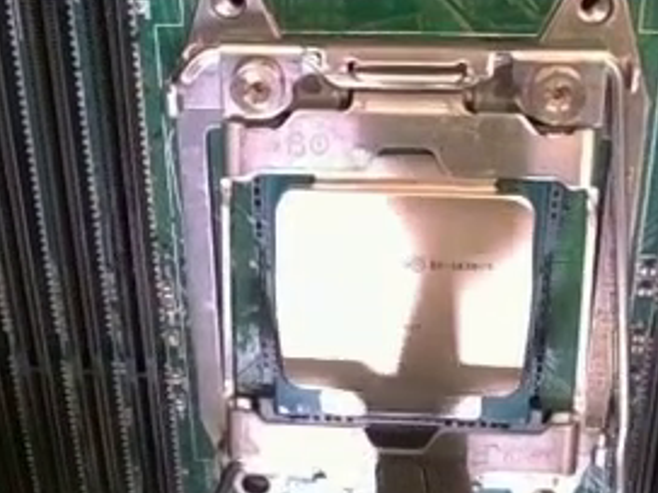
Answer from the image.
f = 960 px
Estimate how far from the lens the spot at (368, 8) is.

5.9 in

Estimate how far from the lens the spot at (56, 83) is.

6.1 in

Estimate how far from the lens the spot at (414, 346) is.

6.5 in

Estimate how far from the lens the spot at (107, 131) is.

6.3 in

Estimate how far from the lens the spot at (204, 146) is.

6.2 in

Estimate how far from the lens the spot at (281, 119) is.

6.0 in

